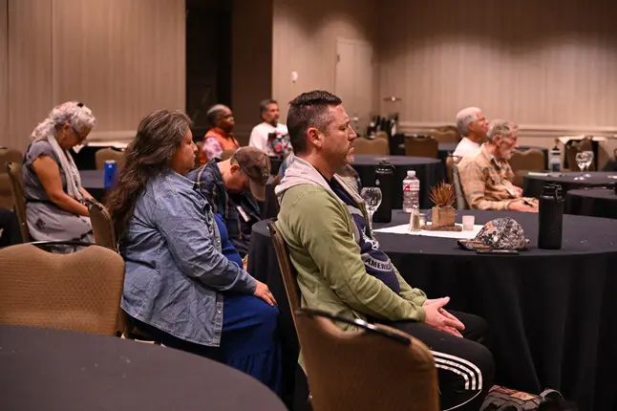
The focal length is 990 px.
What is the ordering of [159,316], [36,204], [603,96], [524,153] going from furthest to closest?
[603,96]
[524,153]
[36,204]
[159,316]

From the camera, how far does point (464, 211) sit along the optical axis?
520 centimetres

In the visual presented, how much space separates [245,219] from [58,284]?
2.02 meters

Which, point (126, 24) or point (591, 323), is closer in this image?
point (591, 323)

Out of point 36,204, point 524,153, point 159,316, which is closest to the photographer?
point 159,316

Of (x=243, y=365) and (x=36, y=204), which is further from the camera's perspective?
(x=36, y=204)

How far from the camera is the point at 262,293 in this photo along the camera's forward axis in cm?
397

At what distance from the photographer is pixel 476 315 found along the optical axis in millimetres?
3631

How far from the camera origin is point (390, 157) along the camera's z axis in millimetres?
10453

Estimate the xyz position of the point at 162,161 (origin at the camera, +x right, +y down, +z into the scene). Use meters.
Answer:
(-0.57, -0.17, 3.91)

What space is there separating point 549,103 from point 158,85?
7.18 meters

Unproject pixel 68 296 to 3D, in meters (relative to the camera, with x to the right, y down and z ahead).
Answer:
(-0.74, 0.28, 3.05)

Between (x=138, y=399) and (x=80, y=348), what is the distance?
429mm

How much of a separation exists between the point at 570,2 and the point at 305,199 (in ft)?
45.1

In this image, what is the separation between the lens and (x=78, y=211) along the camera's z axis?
6.05 metres

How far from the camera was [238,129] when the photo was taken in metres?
15.0

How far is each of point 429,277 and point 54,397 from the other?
2.16m

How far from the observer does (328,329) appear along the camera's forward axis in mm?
2150

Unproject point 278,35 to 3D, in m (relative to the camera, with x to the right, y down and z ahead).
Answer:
(-0.44, -2.45, 14.36)

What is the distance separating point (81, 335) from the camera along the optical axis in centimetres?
236

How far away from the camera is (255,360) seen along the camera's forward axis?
395cm

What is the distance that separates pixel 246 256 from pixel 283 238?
1.82 m

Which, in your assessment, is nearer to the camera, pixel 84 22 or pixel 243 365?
pixel 243 365
